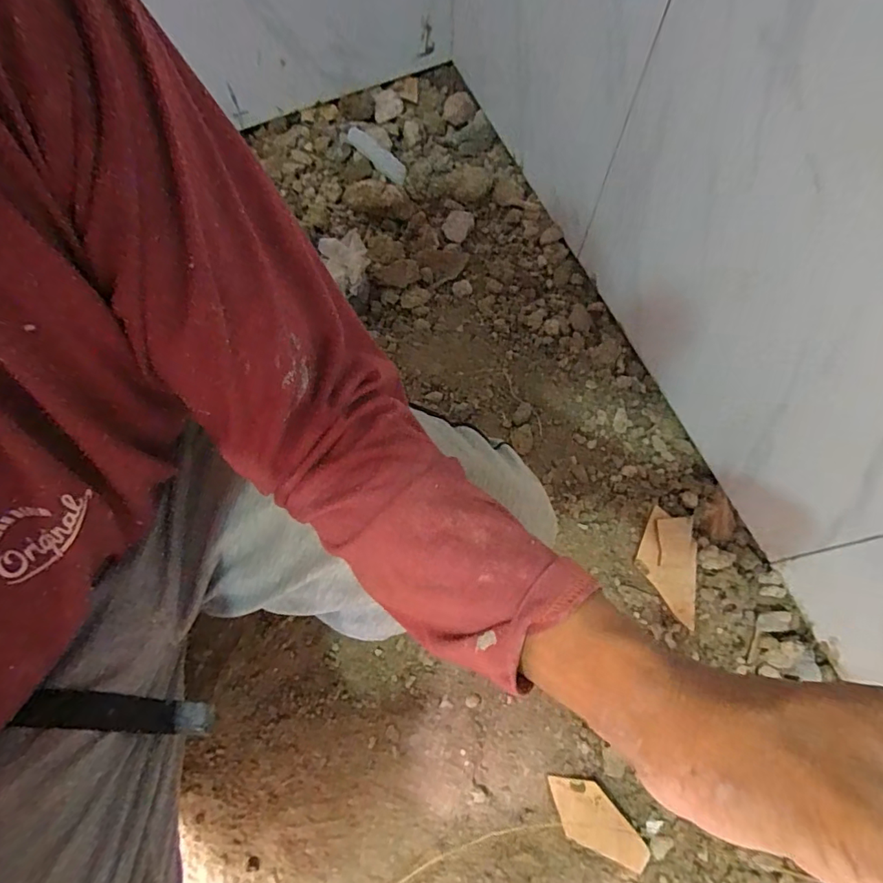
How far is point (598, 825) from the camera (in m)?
0.533
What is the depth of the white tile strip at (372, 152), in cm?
89.4
